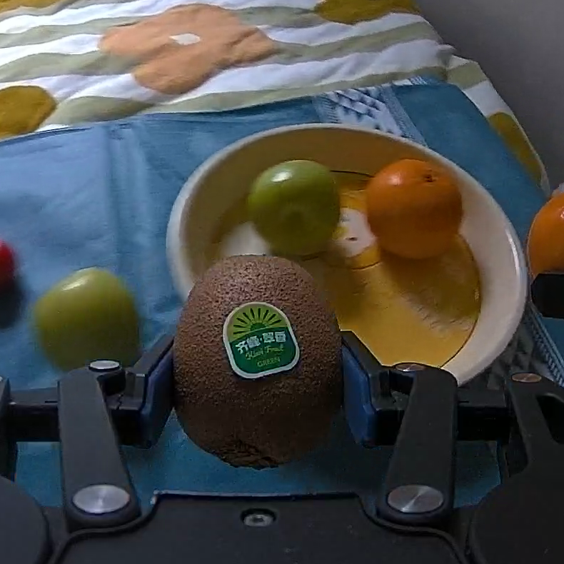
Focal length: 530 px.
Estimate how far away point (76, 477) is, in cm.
6.6
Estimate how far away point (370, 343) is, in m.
0.272
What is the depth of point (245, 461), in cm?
12.7
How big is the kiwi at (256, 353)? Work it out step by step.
Physical size ≈ 5.6 cm
Endpoints: (255, 256), (259, 466)
Apparent size = sqrt((259 - 255)^2 + (466 - 256)^2) = 210 px
